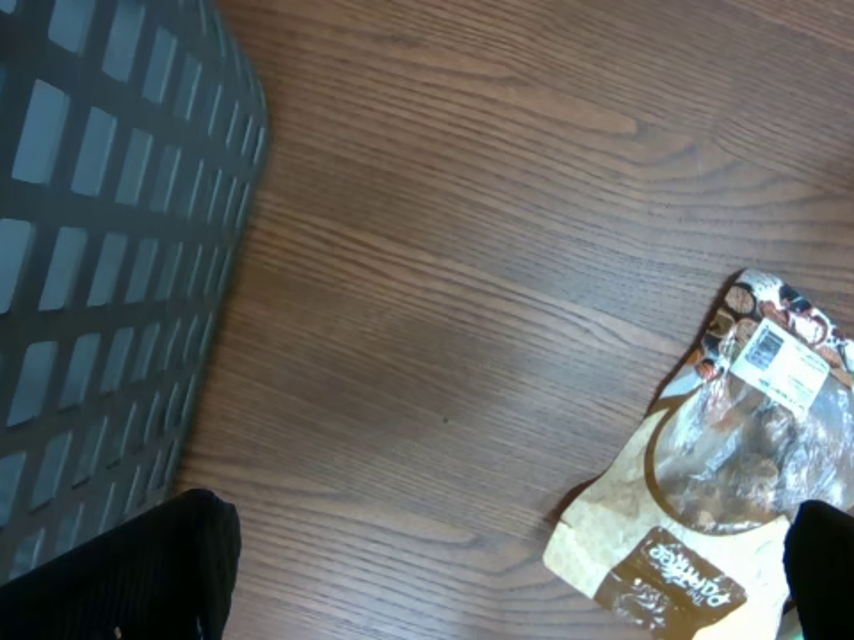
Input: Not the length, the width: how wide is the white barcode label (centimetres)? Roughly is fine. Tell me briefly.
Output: roughly 5 cm
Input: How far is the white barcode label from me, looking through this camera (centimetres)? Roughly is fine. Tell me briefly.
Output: Looks like 35 cm.
